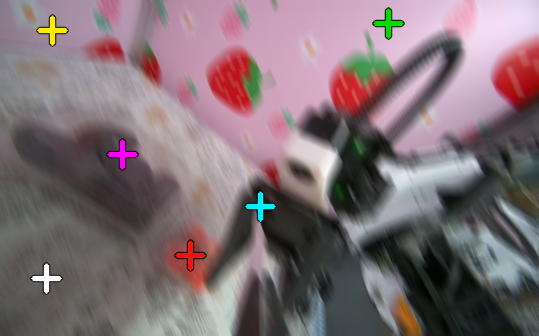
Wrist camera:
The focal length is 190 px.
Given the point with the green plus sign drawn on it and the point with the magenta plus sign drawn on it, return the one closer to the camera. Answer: The point with the magenta plus sign drawn on it
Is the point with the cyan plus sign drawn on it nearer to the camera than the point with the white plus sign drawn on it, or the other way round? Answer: The point with the cyan plus sign drawn on it
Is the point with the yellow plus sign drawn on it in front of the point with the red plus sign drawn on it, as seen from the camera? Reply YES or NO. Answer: NO
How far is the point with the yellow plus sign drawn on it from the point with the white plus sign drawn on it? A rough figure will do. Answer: Around 54 cm
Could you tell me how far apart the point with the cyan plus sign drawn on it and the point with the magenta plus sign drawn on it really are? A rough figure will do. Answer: Around 23 cm
